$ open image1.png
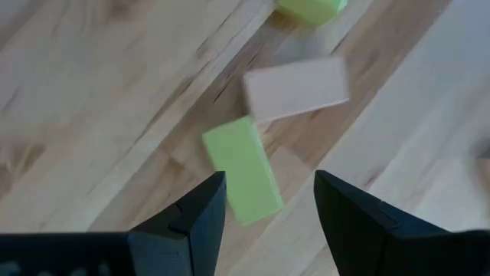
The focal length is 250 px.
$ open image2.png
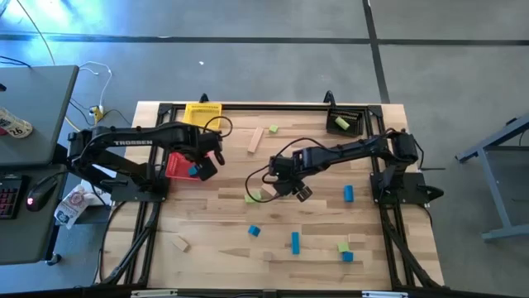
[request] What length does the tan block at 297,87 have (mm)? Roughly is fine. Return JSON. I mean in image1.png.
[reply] {"value_mm": 69}
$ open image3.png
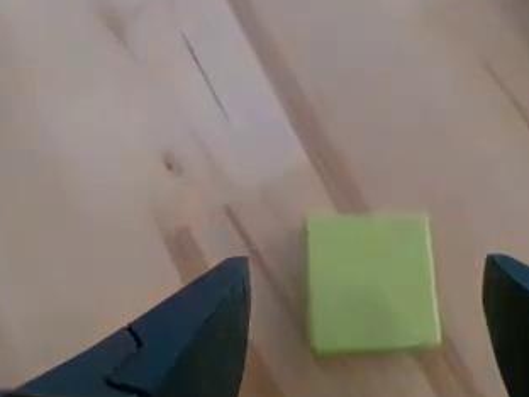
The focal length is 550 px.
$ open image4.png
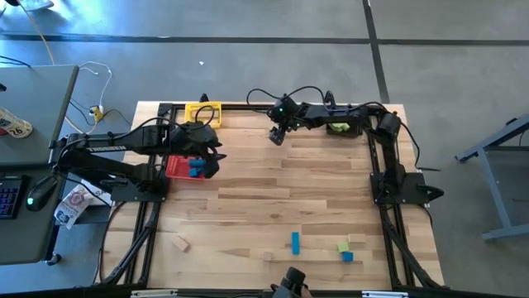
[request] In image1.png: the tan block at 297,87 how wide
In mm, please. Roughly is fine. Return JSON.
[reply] {"value_mm": 32}
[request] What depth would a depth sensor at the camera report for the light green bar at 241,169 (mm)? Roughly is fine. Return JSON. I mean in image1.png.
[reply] {"value_mm": 155}
